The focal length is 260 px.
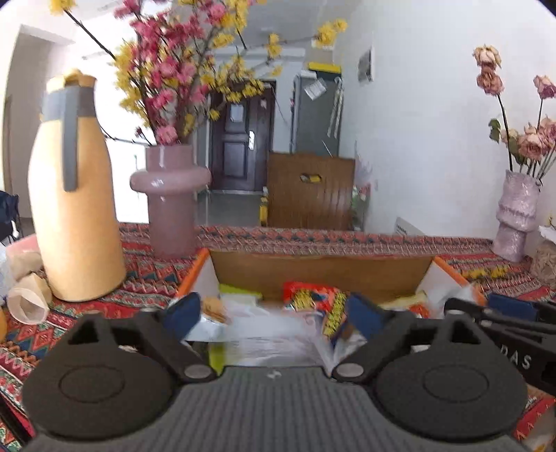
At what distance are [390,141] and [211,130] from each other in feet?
11.78

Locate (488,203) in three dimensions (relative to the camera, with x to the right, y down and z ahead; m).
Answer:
(0.804, -0.106, 0.729)

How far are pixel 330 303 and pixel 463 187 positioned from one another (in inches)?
39.14

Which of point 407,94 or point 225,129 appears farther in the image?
point 225,129

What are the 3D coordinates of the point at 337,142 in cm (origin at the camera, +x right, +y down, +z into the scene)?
(73.1, -103.4, 284.0)

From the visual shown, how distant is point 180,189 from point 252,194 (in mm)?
4052

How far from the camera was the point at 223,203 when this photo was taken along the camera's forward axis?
3.85 m

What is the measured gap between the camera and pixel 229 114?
429.7cm

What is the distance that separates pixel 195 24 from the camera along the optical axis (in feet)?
0.94

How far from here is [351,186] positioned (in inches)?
43.62

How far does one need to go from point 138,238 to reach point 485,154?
116.9 centimetres

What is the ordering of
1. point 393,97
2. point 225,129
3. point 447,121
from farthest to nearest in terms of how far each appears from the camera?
point 225,129
point 393,97
point 447,121

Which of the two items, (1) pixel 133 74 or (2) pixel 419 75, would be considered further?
(2) pixel 419 75

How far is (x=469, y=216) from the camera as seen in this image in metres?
0.84

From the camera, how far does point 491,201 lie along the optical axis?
70.8 cm

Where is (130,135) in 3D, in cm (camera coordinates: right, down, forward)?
(-149.0, -98.6, 224.2)

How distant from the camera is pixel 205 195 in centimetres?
423.5

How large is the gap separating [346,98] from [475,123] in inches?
79.96

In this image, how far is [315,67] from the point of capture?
2.66 meters

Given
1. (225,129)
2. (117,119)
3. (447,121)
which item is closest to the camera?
(447,121)

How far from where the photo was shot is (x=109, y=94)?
194.2 centimetres

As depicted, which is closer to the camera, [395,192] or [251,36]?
[395,192]

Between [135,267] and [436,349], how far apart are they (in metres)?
0.44
